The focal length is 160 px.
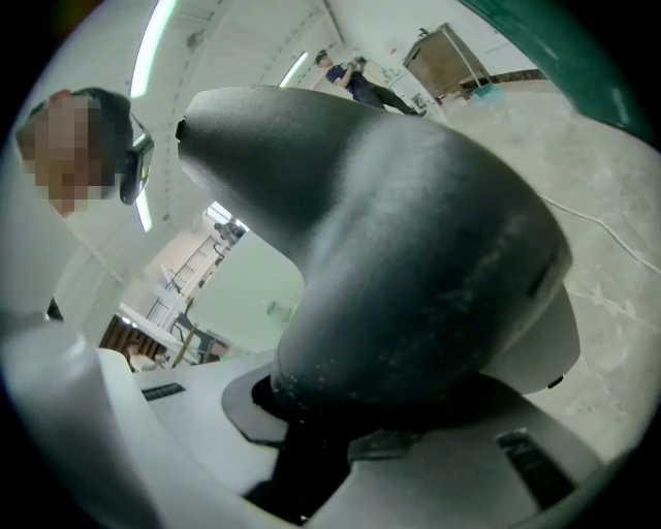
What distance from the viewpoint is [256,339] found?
85.7cm

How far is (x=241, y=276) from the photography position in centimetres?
94.6

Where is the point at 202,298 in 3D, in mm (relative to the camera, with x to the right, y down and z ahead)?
(-755, 184, 732)

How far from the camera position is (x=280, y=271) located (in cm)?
117.1

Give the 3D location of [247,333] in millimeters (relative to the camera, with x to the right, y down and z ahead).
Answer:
(-530, 408, 836)

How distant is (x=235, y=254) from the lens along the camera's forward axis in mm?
973

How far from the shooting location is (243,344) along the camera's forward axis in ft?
2.606

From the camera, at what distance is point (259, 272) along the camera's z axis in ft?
3.443

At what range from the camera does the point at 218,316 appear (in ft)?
2.486

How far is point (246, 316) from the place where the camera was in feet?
2.858

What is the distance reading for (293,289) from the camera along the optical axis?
1192 mm
